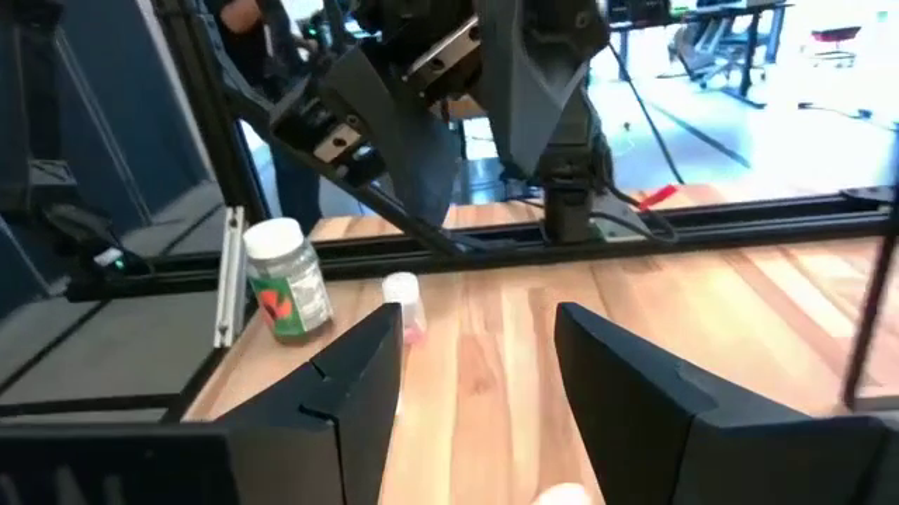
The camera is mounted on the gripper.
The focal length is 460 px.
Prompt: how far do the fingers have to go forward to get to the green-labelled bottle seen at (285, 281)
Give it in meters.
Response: Approximately 0.277m

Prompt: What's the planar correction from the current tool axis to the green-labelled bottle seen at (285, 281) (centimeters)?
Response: Left 15.6cm, then down 11.7cm

